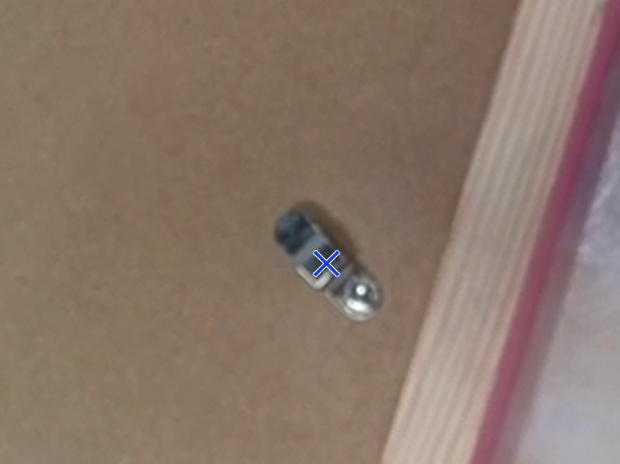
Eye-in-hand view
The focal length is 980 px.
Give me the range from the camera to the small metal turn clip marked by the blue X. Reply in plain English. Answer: The depth is 174 mm.
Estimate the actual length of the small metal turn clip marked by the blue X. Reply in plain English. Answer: I'd put the small metal turn clip marked by the blue X at 25 mm.
